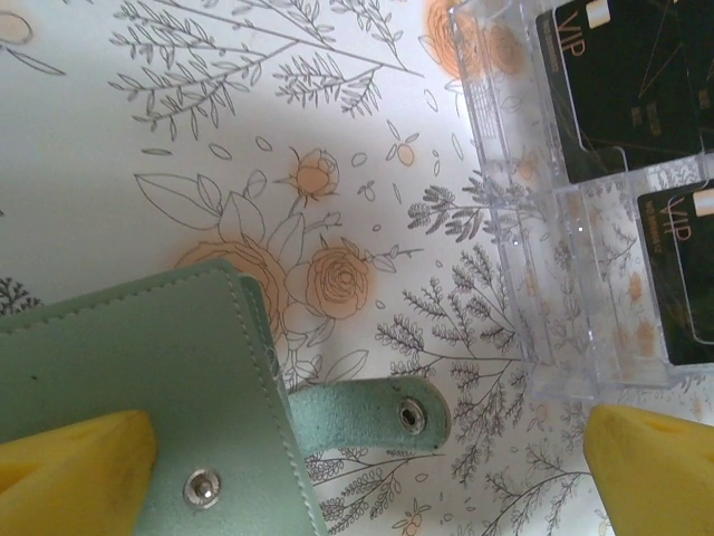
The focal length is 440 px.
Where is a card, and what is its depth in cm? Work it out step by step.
Position in the image: (677, 214)
Opposite edges: (676, 188), (676, 364)
Apparent size = 364 - 188 = 176 px
True size ~ 8.6 cm
Depth = focal length * true size / apparent size = 440 * 8.6 / 176 = 21.5 cm
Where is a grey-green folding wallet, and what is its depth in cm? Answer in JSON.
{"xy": [174, 345], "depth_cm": 10.1}
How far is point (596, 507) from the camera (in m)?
0.243
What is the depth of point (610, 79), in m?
0.200
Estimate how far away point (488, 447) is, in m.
0.196
